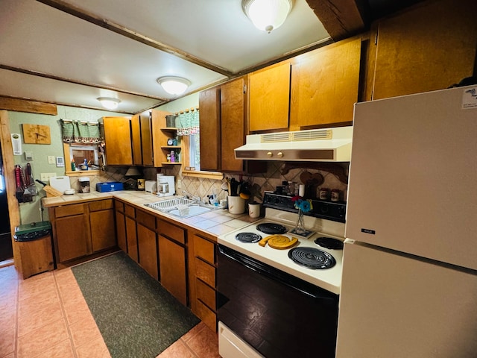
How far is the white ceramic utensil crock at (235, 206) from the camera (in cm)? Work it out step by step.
Edges: (236, 196), (236, 214)
Actual span ≈ 19.2 cm
Apparent span = 214 - 196 = 18 px
Focal length ≈ 200 px
Distance from the camera = focal length · actual span / apparent span = 200 · 19.2 / 18 = 213.3 cm
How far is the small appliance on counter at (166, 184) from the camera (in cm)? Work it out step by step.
Edges: (166, 175), (166, 196)
Actual span ≈ 31.3 cm
Apparent span = 196 - 175 = 21 px
Distance from the camera = focal length · actual span / apparent span = 200 · 31.3 / 21 = 298.1 cm
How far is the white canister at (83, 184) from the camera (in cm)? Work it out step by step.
Edges: (84, 176), (84, 193)
Actual span ≈ 26.9 cm
Apparent span = 193 - 176 = 17 px
Distance from the camera = focal length · actual span / apparent span = 200 · 26.9 / 17 = 316.5 cm
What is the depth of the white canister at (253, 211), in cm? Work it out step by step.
Edges: (254, 202), (254, 218)
Actual span ≈ 14.8 cm
Apparent span = 218 - 202 = 16 px
Distance from the camera = focal length · actual span / apparent span = 200 · 14.8 / 16 = 185.0 cm
